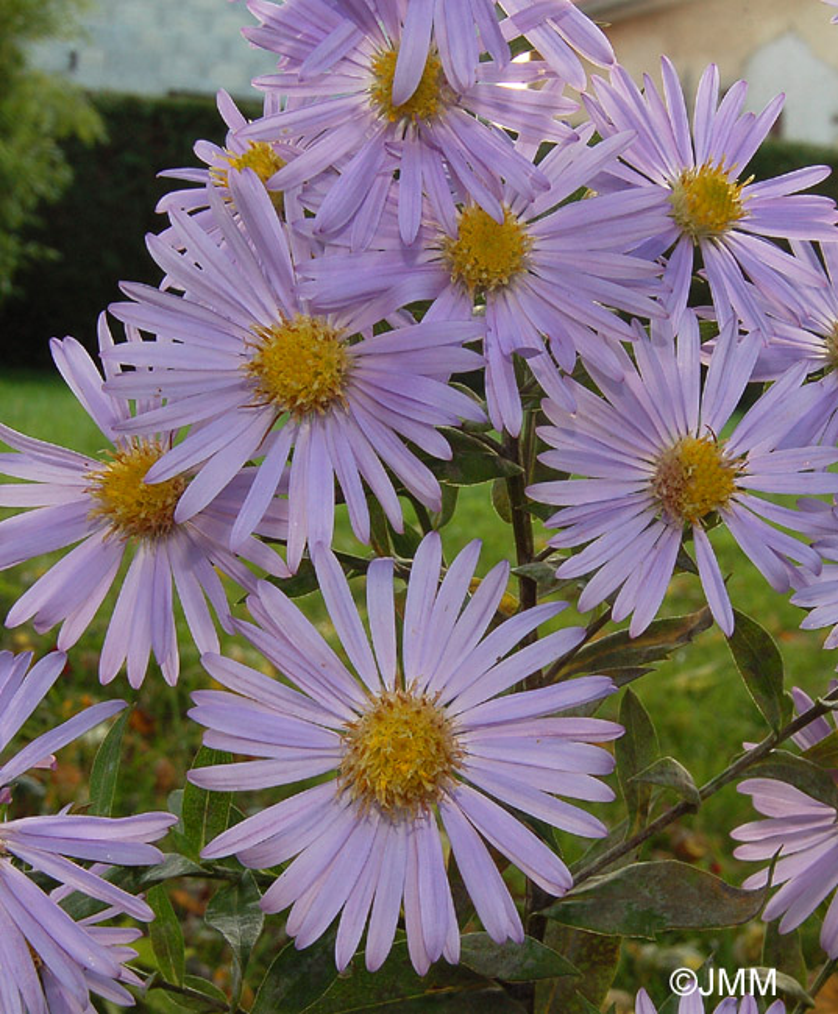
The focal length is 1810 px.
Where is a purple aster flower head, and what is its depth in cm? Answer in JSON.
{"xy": [404, 755], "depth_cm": 17.3}
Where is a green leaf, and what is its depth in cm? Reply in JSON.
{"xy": [656, 902], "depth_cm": 18.4}
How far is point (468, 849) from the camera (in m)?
0.168
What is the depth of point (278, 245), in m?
0.169
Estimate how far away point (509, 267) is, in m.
0.173
